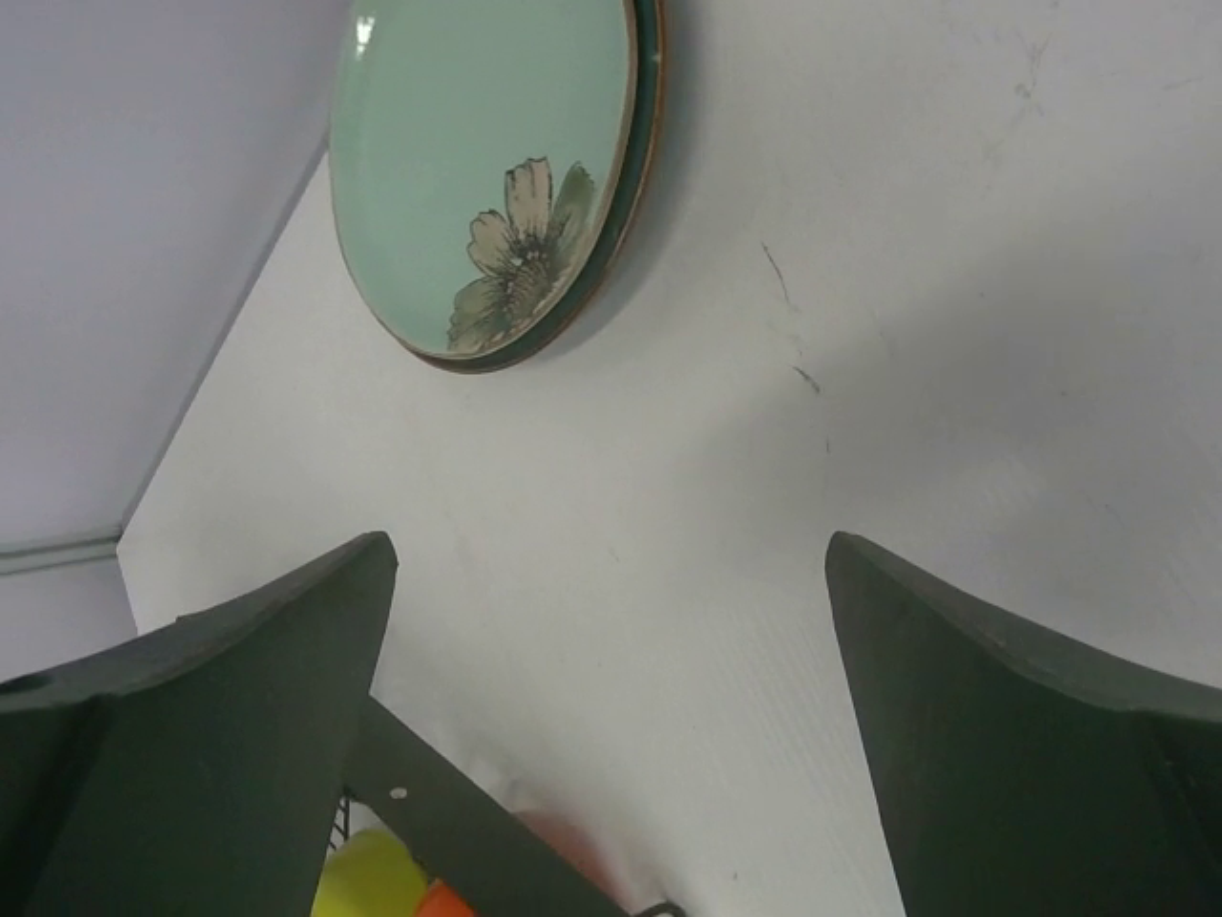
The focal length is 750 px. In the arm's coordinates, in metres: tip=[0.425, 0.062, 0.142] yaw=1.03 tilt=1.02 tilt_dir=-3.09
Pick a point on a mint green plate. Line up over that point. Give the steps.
Mint green plate: at (493, 123)
Spot straight below the gripper: (873, 494)
Gap right in the picture ≈ -0.173 m
Gap up in the picture ≈ 0.155 m
Picture right, in the arm's axes = (cos(yaw), sin(yaw)) = (cos(1.03), sin(1.03)) = (0.515, 0.857)
Picture up, in the arm's axes = (-sin(yaw), cos(yaw)) = (-0.857, 0.515)
Move = gap right · picture right + gap up · picture up = -0.173 · (0.515, 0.857) + 0.155 · (-0.857, 0.515) = (-0.222, -0.068) m
Target = tip + move = (0.425, 0.062) + (-0.222, -0.068) = (0.203, -0.006) m
Length of the move = √((-0.222)² + (-0.068)²) = 0.232 m
Already lined up (within 0.02 m)? 0.232 ≥ 0.02, so no
